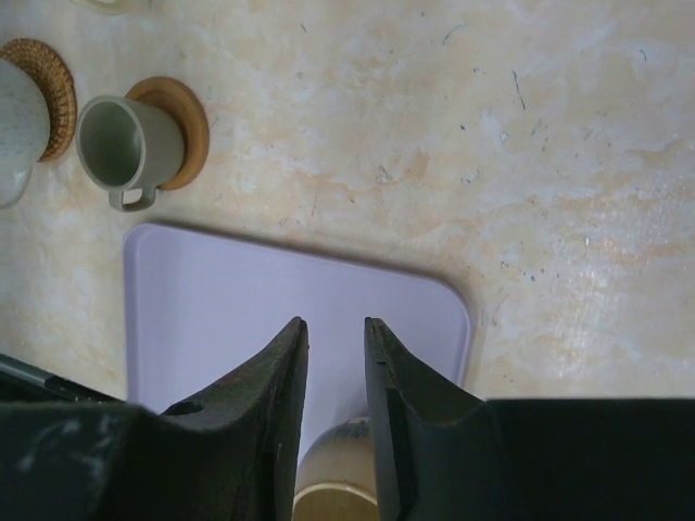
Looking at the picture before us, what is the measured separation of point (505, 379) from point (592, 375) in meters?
0.055

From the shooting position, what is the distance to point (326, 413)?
0.355m

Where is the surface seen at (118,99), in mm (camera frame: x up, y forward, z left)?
(113, 289, 157)

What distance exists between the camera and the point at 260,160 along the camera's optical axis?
0.328 metres

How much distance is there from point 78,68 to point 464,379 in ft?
1.357

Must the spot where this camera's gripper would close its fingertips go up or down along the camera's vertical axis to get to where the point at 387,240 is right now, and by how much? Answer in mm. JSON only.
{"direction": "up", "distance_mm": 37}

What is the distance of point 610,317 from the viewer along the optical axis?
269 mm

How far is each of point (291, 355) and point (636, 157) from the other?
0.247m

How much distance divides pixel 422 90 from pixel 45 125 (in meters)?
0.320

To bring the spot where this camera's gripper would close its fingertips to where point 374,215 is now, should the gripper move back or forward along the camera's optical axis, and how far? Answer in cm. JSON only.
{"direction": "forward", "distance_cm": 15.8}

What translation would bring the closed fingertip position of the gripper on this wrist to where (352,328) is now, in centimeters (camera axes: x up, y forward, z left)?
(-3.0, 18.1, -0.8)

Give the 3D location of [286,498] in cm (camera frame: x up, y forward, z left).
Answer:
(-5.2, 9.3, 1.4)

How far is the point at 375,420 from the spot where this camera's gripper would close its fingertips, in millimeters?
49

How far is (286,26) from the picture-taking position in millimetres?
300

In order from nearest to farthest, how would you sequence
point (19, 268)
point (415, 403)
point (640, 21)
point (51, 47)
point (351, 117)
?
point (415, 403), point (640, 21), point (351, 117), point (51, 47), point (19, 268)

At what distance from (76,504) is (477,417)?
32 mm

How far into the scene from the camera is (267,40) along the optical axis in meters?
0.306

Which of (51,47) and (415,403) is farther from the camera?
(51,47)

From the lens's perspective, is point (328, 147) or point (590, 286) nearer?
point (590, 286)

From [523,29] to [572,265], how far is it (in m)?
0.147

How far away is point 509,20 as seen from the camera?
253 mm

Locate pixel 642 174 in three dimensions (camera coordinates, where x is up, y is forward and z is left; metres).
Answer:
(0.053, 0.247, -0.173)

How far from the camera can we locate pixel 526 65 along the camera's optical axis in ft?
0.838

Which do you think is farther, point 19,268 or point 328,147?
point 19,268

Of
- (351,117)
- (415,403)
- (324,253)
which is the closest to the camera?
(415,403)

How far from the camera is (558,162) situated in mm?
261

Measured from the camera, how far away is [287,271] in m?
0.339
